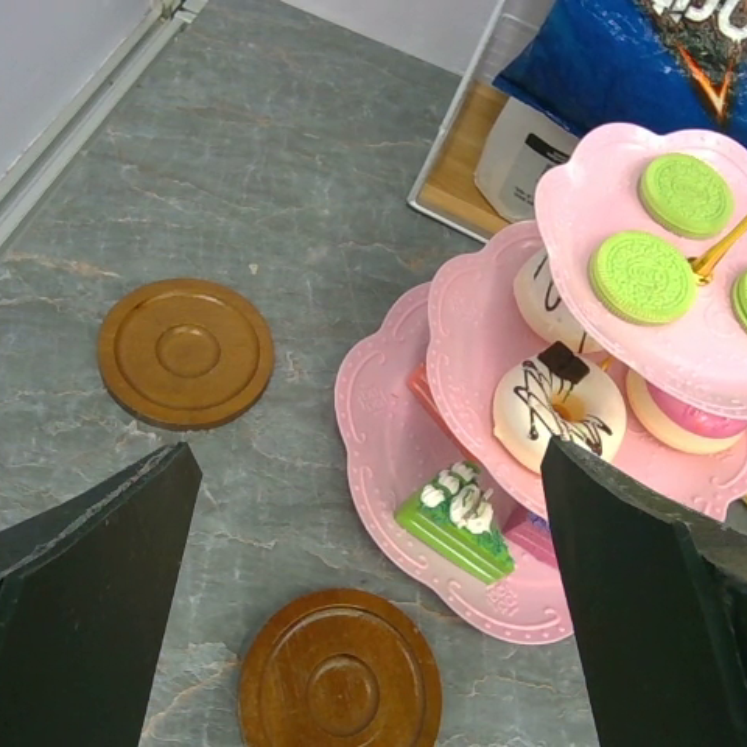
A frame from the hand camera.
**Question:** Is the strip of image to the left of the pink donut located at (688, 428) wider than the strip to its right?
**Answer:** Yes

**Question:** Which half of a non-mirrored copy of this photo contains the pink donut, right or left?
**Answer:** Right

